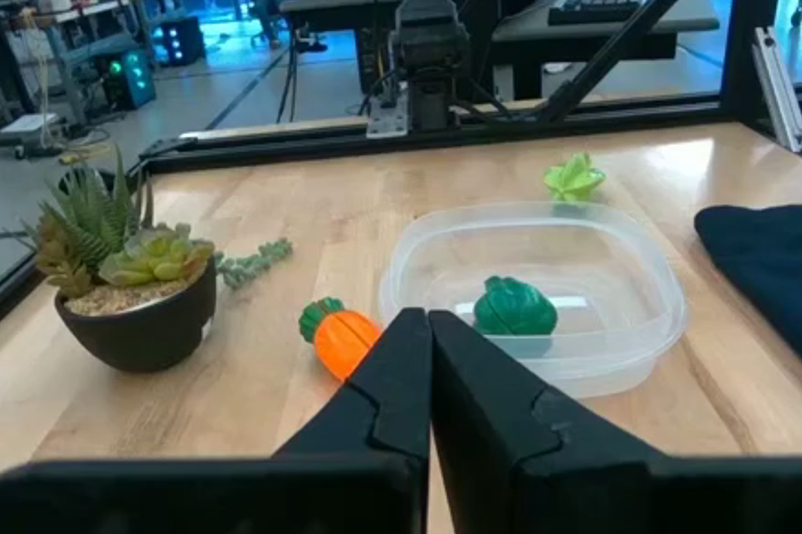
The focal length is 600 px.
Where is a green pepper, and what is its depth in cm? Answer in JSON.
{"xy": [513, 308], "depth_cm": 33.1}
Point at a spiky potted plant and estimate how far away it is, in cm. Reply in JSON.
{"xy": [130, 271], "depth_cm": 37.1}
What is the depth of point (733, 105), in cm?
69.5
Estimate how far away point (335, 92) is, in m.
3.37
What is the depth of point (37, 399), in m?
0.38
